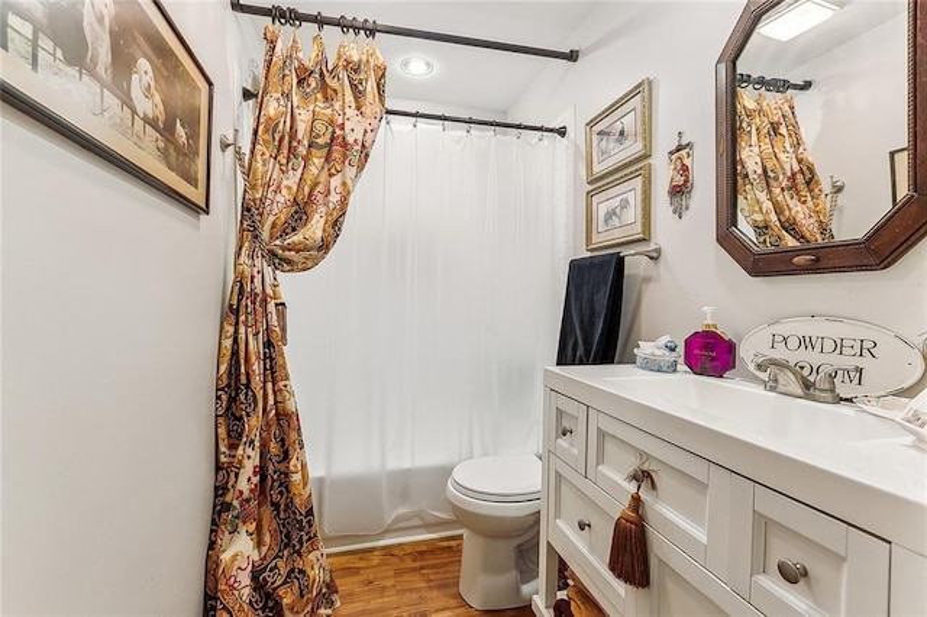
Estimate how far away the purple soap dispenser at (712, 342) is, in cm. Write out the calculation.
Edges: (709, 307), (709, 376)
Actual size: about 19.8 cm
Apparent size = 376 - 307 = 69 px
Focal length: about 400 px
Depth = focal length * actual size / apparent size = 400 * 19.8 / 69 = 114.8 cm
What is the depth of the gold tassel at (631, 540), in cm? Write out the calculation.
Edges: (635, 491), (634, 588)
Actual size: about 19.4 cm
Apparent size = sqrt((635 - 634)^2 + (588 - 491)^2) = 97 px
Depth = focal length * actual size / apparent size = 400 * 19.4 / 97 = 80.0 cm
